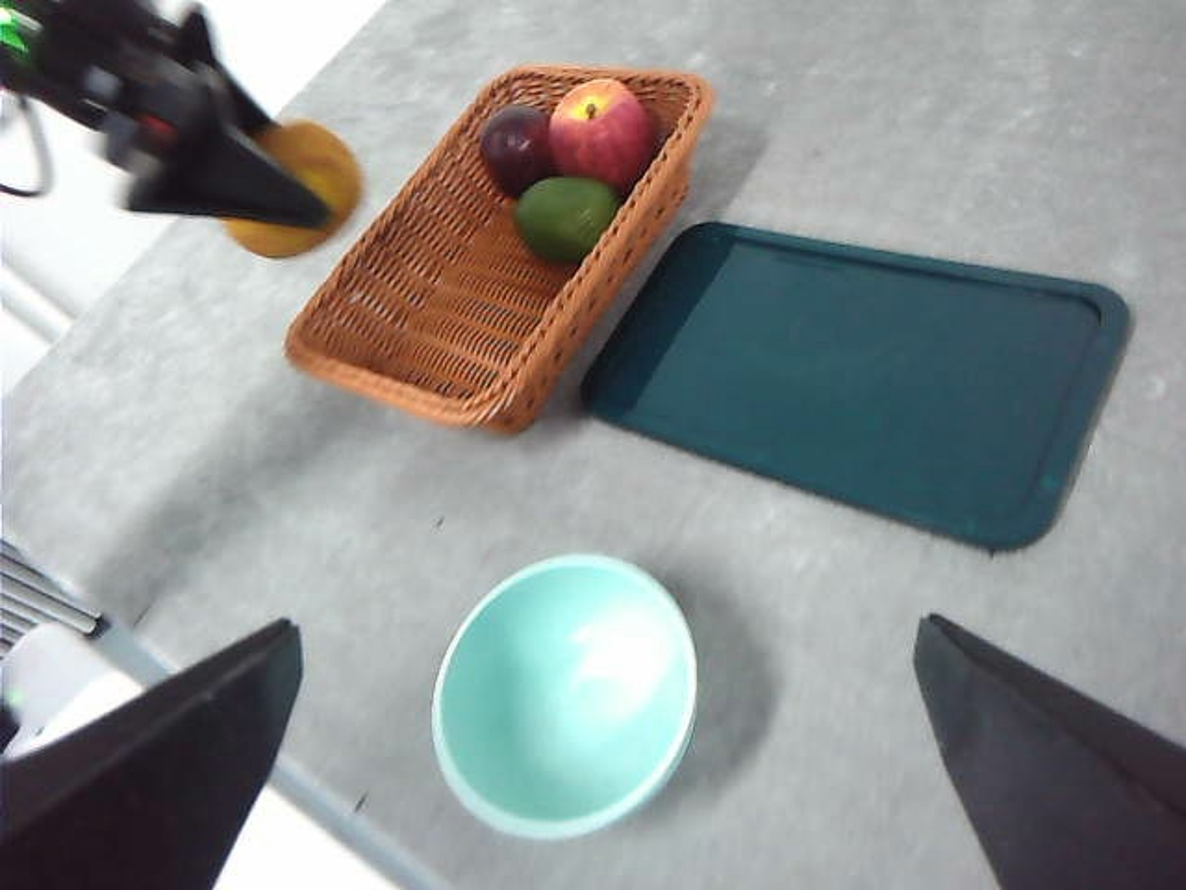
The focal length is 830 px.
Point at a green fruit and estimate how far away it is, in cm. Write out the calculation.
Pixel: (566, 217)
Edges: (534, 253), (586, 178)
Size in the image = √((586 - 534)² + (253 - 178)²) = 91 px
Real size ≈ 5.7 cm
Depth = focal length · real size / size in the image = 830 · 5.7 / 91 = 52.0 cm
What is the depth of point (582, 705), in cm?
41.0
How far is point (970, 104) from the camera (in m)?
0.54
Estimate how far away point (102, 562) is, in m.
0.57
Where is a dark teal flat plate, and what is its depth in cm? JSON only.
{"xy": [873, 379], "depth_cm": 45.1}
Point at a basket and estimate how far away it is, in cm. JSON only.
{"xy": [499, 241], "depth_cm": 60.7}
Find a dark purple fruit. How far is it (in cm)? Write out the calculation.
Pixel: (517, 143)
Edges: (488, 168), (549, 123)
Size in the image = √((549 - 488)² + (168 - 123)²) = 76 px
Real size ≈ 5.3 cm
Depth = focal length · real size / size in the image = 830 · 5.3 / 76 = 57.9 cm
